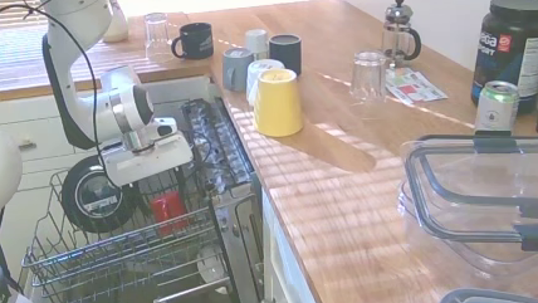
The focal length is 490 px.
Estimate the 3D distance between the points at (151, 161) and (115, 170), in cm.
8.3
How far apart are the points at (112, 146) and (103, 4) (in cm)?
38.4
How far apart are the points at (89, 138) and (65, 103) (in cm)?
8.7
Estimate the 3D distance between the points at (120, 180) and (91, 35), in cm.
39.4
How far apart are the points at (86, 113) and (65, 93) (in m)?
0.063
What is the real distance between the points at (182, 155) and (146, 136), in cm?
9.8
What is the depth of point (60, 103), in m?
0.927
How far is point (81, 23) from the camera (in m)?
0.830
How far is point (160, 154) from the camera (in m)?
1.111
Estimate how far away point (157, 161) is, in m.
1.112
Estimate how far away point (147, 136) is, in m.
1.078
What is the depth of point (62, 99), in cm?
92.3
